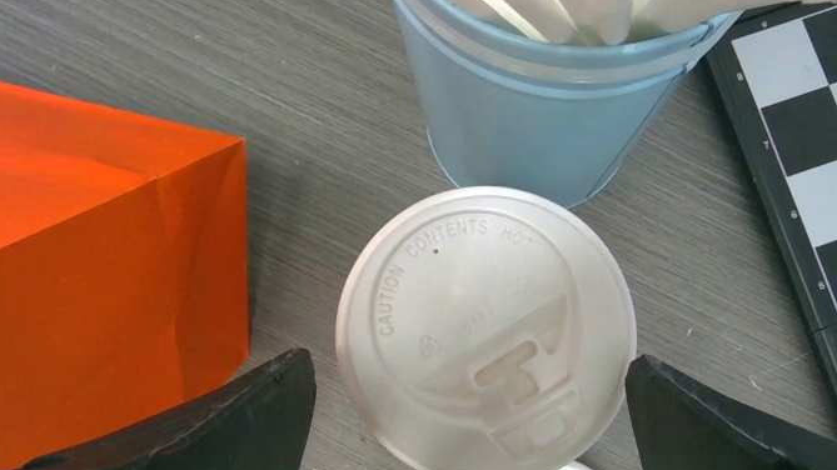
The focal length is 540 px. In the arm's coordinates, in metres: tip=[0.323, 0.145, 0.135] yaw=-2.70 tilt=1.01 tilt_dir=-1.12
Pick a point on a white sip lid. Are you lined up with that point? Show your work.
White sip lid: at (488, 331)
Where the gripper would land, going straight down: (469, 367)
Gap right in the picture ≈ 0.006 m
Gap up in the picture ≈ 0.010 m
Picture right, in the arm's axes = (cos(yaw), sin(yaw)) = (cos(-2.70), sin(-2.70)) = (-0.904, -0.427)
Picture up, in the arm's axes = (-sin(yaw), cos(yaw)) = (0.427, -0.904)
Move = gap right · picture right + gap up · picture up = 0.006 · (-0.904, -0.427) + 0.010 · (0.427, -0.904) = (-0.001, -0.012) m
Target = tip + move = (0.323, 0.145) + (-0.001, -0.012) = (0.322, 0.133) m
Distance to move = √((-0.001)² + (-0.012)²) = 0.012 m
Lined up (within 0.02 m)? 0.012 < 0.02, so yes
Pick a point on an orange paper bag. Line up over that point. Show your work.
Orange paper bag: at (134, 231)
Where the gripper would land, going straight down: (469, 367)
Gap right in the picture ≈ -0.110 m
Gap up in the picture ≈ 0.044 m
Picture right, in the arm's axes = (cos(yaw), sin(yaw)) = (cos(-2.70), sin(-2.70)) = (-0.904, -0.427)
Picture up, in the arm's axes = (-sin(yaw), cos(yaw)) = (0.427, -0.904)
Move = gap right · picture right + gap up · picture up = -0.110 · (-0.904, -0.427) + 0.044 · (0.427, -0.904) = (0.118, 0.007) m
Target = tip + move = (0.323, 0.145) + (0.118, 0.007) = (0.441, 0.152) m
Distance to move = √(0.118² + 0.007²) = 0.118 m
Already lined up (within 0.02 m)? 0.118 ≥ 0.02, so no
